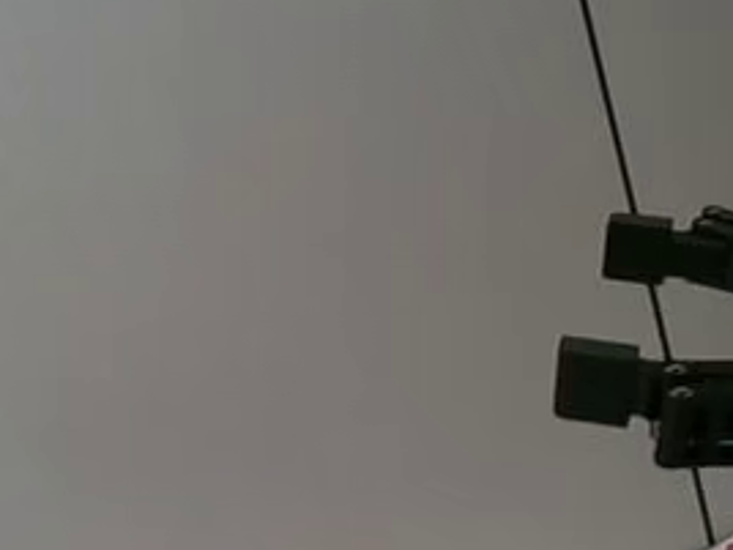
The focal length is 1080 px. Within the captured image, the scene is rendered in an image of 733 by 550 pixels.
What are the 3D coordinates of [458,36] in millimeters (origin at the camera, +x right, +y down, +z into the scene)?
(43, -109, 519)

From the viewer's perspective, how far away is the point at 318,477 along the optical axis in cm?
49.5

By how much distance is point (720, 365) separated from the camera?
23.5 centimetres

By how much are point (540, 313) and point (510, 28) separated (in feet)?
0.453

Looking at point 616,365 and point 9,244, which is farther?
point 9,244

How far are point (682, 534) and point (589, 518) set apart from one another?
0.067 metres

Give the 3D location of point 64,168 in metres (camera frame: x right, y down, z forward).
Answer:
(-0.121, -0.042, 0.444)

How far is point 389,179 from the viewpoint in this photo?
506 mm

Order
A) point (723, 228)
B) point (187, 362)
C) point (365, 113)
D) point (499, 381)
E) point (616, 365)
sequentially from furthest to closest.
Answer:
point (499, 381), point (365, 113), point (187, 362), point (723, 228), point (616, 365)

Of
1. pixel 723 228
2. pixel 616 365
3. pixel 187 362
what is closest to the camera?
pixel 616 365

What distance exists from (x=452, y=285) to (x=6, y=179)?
8.15 inches

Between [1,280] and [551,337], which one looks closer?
[1,280]

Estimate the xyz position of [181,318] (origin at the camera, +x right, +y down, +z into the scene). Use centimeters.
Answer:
(-7.9, 2.0, 46.6)

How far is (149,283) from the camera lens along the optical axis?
0.460 m

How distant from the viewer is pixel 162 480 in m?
0.463

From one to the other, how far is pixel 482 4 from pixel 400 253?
12.4 cm

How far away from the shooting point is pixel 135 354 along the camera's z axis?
0.458 meters

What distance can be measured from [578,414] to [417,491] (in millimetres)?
281

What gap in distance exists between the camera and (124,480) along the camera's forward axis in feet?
1.497

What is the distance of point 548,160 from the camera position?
0.543 metres

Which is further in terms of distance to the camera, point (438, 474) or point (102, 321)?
point (438, 474)

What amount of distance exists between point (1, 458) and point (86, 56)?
0.165 metres

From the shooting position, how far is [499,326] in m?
0.534
